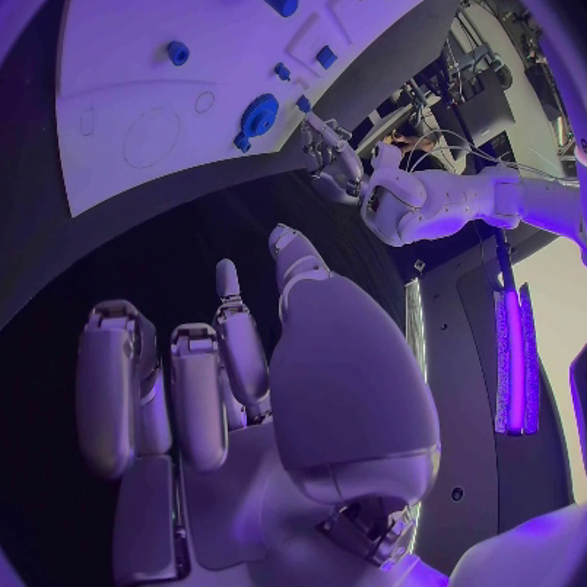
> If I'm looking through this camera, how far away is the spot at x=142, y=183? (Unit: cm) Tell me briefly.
About 17.3 centimetres.
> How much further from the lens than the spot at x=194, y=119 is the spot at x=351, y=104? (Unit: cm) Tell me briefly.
Something like 25.1 centimetres.
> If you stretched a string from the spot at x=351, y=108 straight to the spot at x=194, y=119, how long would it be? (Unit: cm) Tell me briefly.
About 46.3 centimetres, straight-line.
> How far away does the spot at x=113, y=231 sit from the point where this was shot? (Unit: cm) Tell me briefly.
Maybe 18.4 centimetres.
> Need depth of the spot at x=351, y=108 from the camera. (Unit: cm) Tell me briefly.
About 44.4 centimetres from the camera.
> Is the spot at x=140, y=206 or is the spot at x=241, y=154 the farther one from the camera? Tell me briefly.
Probably the spot at x=241, y=154.
